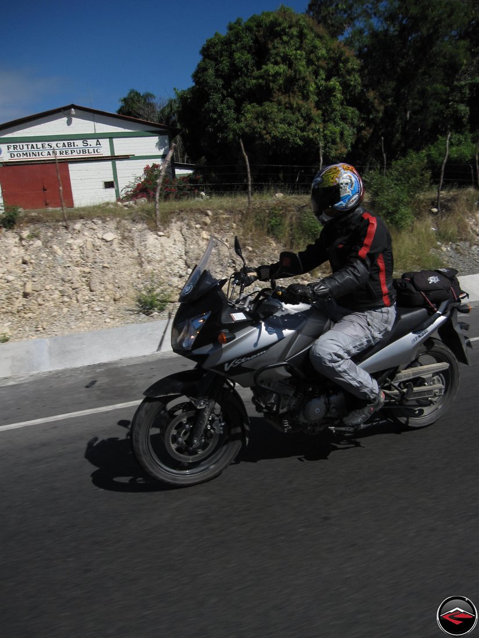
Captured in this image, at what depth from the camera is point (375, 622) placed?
7.98 ft

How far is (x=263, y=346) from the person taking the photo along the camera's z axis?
141 inches

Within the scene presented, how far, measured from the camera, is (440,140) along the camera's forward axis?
21.4 metres

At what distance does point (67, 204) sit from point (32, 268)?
947 centimetres

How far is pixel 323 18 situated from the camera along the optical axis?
29.8 meters

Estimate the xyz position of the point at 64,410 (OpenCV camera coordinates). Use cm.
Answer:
(-172, 90, 535)

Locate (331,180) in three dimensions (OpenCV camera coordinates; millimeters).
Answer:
(631, -946, 3711)

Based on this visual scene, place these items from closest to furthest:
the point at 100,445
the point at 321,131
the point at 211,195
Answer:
the point at 100,445, the point at 211,195, the point at 321,131

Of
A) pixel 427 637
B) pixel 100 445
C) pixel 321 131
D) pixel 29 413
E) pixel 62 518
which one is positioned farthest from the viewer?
pixel 321 131

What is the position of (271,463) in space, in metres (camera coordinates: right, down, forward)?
(0.24, 1.07, 4.02)

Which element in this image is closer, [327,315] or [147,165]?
[327,315]

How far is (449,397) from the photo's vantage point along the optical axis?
456cm

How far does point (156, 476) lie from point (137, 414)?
1.44ft

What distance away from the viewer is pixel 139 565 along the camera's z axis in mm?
2912

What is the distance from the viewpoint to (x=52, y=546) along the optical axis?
3111mm

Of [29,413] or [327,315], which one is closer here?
[327,315]

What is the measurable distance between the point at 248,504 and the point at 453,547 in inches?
48.3

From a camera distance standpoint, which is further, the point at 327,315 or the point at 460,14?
the point at 460,14

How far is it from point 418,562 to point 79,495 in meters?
2.18

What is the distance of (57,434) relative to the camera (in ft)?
15.6

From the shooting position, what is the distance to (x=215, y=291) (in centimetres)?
356

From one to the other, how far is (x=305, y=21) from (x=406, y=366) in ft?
81.7

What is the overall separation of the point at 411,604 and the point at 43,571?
1875mm
